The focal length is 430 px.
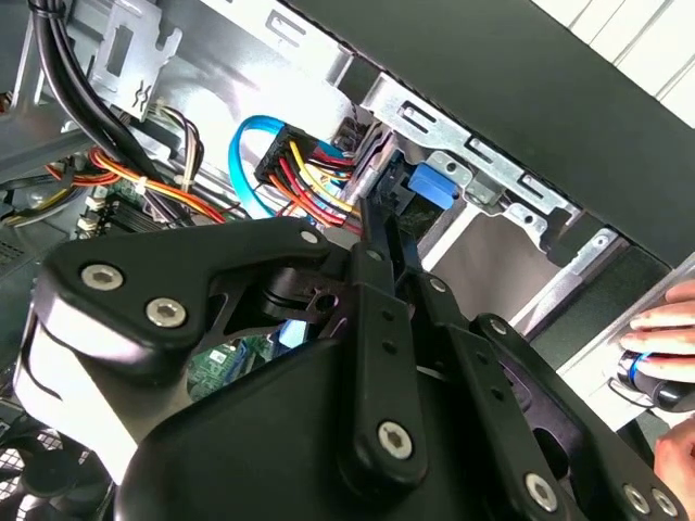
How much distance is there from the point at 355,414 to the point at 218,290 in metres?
0.04

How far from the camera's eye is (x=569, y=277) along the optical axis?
15.8 cm

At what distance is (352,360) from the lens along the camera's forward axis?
7.9 centimetres

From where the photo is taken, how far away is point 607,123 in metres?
0.13

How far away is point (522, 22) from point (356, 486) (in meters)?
0.12

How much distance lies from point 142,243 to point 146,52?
0.20m

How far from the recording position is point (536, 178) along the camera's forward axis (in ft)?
0.46

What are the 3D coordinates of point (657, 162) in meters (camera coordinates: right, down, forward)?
(0.097, -0.030, 0.132)

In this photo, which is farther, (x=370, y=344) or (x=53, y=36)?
(x=53, y=36)

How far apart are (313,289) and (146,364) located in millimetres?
49

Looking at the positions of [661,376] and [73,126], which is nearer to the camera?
[73,126]

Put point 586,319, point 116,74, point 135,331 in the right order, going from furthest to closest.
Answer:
point 116,74
point 586,319
point 135,331

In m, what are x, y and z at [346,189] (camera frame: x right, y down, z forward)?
(0.000, -0.031, 0.193)

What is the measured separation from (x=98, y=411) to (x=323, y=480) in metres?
0.04

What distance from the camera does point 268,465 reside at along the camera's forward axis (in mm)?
59

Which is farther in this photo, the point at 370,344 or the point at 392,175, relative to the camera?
the point at 392,175

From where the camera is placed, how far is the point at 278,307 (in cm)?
10.7

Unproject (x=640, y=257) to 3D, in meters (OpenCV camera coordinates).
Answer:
(0.101, 0.000, 0.147)

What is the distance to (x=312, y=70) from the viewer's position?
13.1 cm

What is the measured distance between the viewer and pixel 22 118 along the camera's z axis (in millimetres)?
204

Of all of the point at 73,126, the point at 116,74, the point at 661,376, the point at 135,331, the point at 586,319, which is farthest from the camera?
the point at 661,376

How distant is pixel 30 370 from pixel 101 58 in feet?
0.72

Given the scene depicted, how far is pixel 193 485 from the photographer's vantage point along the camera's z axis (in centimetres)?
5.3
